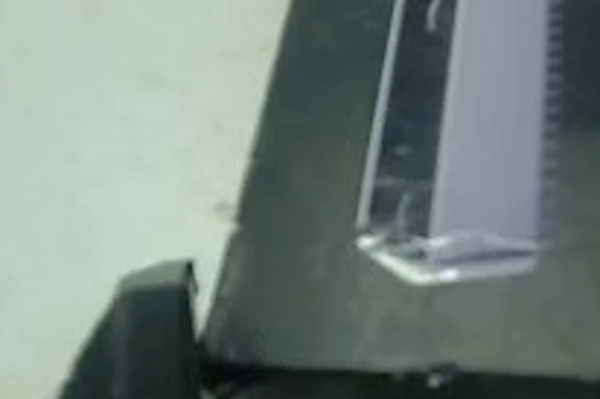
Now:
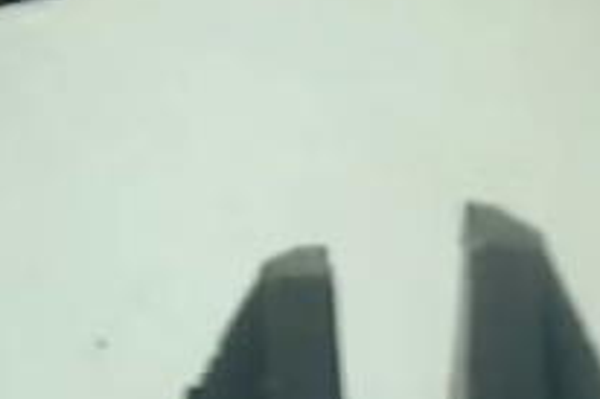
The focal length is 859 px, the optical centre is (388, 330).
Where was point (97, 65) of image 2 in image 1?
out of view
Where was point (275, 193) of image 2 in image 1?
out of view
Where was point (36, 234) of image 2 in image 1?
out of view
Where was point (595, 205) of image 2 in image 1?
out of view
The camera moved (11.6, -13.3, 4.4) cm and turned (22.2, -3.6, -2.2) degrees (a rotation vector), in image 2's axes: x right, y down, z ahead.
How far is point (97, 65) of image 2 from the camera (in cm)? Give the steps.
Match in image 1: out of view, so can't triangulate
Estimated depth ~ 51.8 cm
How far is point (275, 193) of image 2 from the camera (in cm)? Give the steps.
Match in image 1: out of view, so can't triangulate
Estimated depth ~ 38.4 cm
